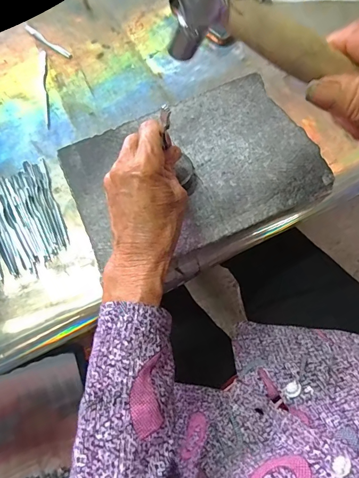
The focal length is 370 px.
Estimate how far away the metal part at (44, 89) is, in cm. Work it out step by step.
Opposite edges: (42, 49), (47, 128)
Actual span: about 9.6 cm
Span in the image = sqrt((47 - 42)^2 + (128 - 49)^2) = 79 px
Distance = focal length * actual span / span in the image = 370 * 9.6 / 79 = 45.0 cm
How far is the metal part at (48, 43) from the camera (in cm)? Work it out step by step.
Opposite edges: (23, 25), (71, 58)
Actual span: about 7.5 cm
Span in the image = sqrt((71 - 23)^2 + (58 - 25)^2) = 58 px
Distance = focal length * actual span / span in the image = 370 * 7.5 / 58 = 47.8 cm
